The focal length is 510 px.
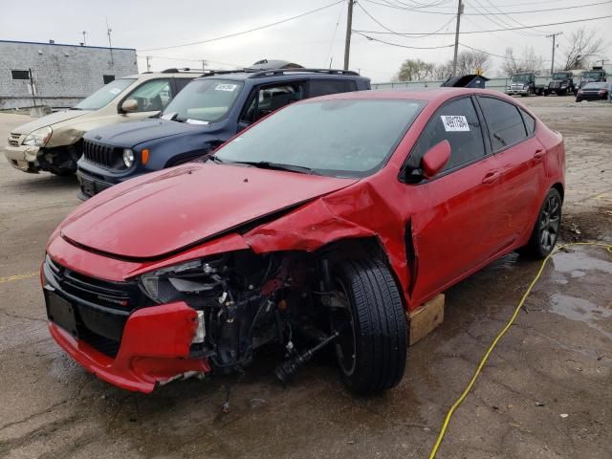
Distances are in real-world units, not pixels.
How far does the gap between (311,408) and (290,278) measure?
703 millimetres

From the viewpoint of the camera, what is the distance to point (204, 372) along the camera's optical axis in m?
2.43

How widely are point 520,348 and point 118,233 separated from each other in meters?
2.58

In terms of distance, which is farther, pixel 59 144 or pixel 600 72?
pixel 600 72

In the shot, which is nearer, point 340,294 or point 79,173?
point 340,294

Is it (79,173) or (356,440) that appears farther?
(79,173)

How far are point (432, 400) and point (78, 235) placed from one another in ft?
6.88

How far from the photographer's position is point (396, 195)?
113 inches

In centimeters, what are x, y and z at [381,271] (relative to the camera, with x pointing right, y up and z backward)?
(39, -22, -266)

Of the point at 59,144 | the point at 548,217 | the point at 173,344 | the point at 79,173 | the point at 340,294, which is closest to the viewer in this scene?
the point at 173,344

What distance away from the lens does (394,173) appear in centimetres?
293

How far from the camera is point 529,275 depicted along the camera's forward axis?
4543 mm

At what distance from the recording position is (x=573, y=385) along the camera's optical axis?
291 centimetres

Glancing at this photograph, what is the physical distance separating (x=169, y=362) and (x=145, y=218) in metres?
0.74

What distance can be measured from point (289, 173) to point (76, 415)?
1747 millimetres

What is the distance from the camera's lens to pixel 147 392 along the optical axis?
2344mm

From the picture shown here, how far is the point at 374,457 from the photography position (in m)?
2.34

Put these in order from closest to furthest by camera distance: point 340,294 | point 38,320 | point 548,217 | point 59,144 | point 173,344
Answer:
point 173,344 → point 340,294 → point 38,320 → point 548,217 → point 59,144

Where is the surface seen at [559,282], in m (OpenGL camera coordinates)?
(2.19, -0.46, -4.40)

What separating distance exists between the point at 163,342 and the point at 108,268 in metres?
0.44

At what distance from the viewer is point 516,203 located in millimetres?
3984

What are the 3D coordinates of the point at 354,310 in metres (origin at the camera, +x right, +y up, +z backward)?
(0.24, -0.40, -2.55)

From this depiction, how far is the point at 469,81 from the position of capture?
4.94 m
